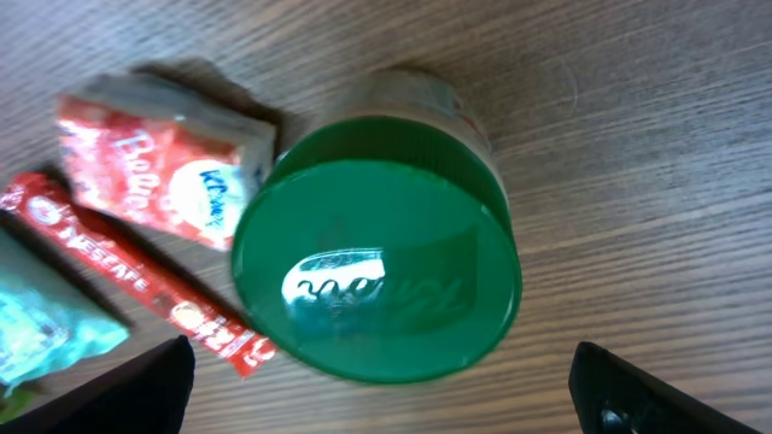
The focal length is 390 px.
To back off from the pale green packet near x=57, y=330, should the gripper slide right or left?
Right
For moving the pale green packet near x=57, y=330 to the red Nescafe stick sachet near x=36, y=199, state the direction in the image: up or down.
Up
So in this frame, is the red Nescafe stick sachet near x=36, y=199 off to the right or the left of the gripper?
Left
